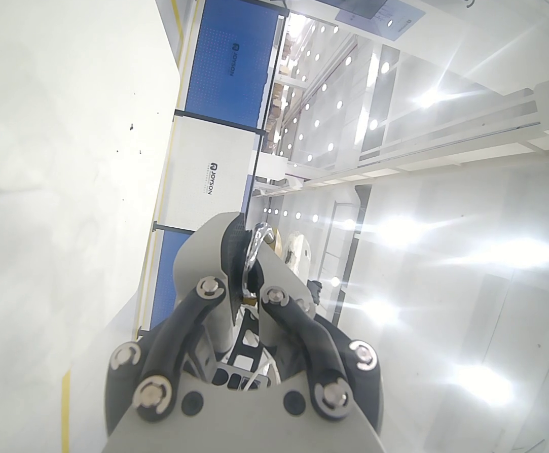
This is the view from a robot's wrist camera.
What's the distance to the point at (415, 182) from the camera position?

3.75 m

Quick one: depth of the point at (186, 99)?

2.96 m

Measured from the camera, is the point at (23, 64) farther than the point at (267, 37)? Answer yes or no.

No

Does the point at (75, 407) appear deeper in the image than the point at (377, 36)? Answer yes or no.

No

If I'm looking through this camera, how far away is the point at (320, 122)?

6.52 m

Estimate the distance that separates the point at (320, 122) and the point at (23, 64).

7.01 m

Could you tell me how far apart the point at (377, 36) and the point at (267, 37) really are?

1.43 m

